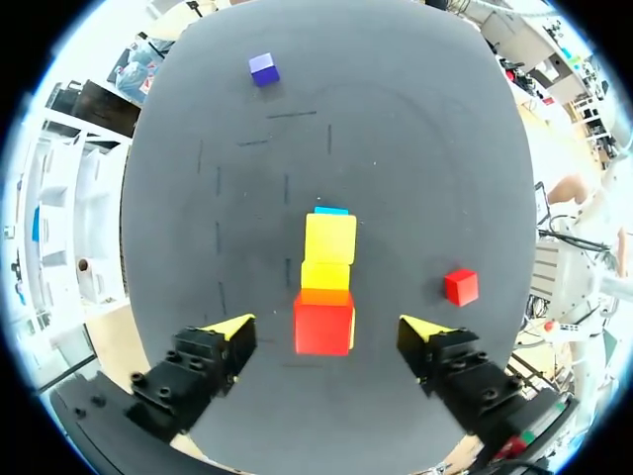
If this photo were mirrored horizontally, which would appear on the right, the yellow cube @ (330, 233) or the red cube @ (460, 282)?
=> the yellow cube
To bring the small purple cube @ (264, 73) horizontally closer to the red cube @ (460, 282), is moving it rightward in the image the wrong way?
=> no
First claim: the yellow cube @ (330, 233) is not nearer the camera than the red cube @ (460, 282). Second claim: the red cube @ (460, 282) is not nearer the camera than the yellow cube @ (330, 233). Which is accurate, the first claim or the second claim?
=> the second claim
